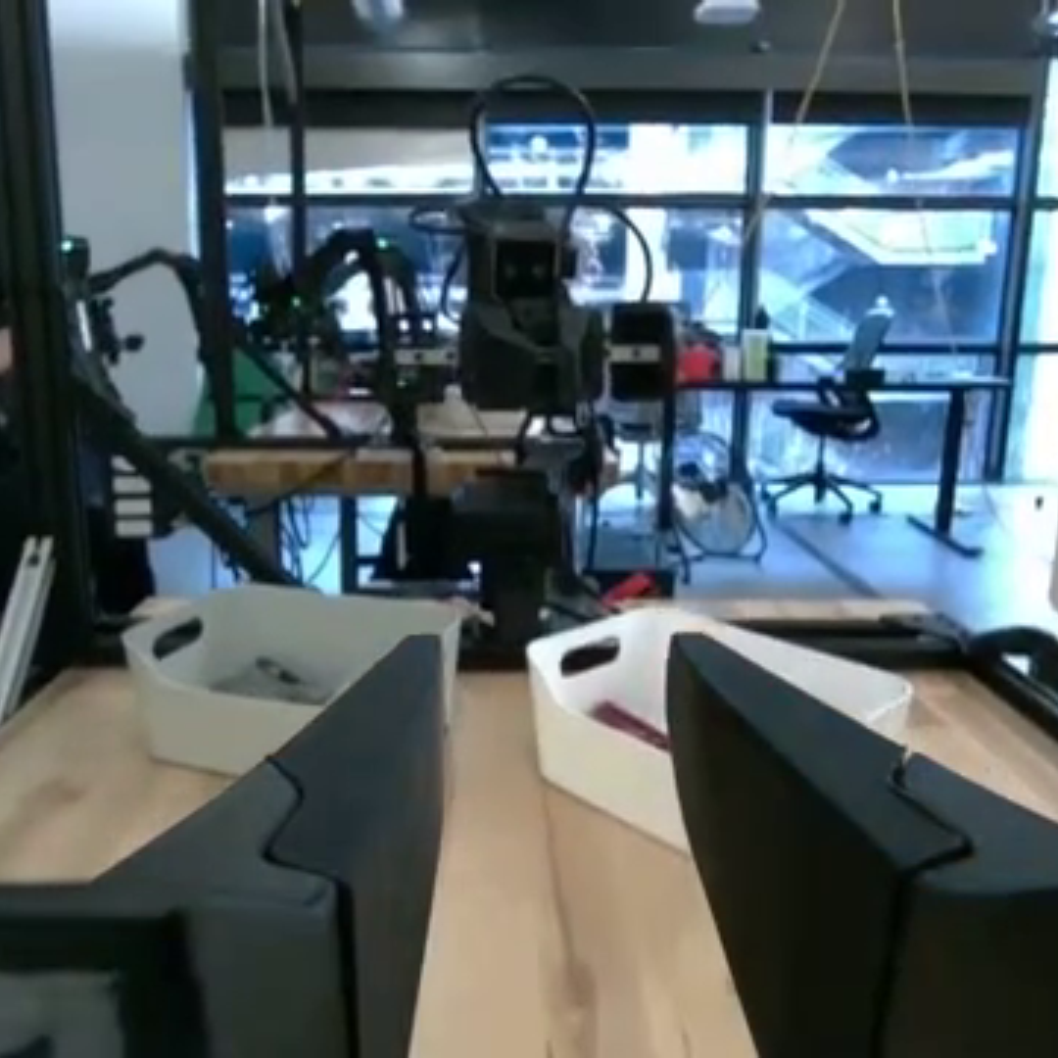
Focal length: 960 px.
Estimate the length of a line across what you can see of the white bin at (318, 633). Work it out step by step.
Physical size ≈ 21.0 cm
Opposite edges: (141, 705), (460, 623)
Apparent size = √((460 − 141)² + (705 − 623)²) = 329 px
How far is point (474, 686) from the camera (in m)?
0.735
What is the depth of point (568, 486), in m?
0.762
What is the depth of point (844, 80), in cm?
419.5
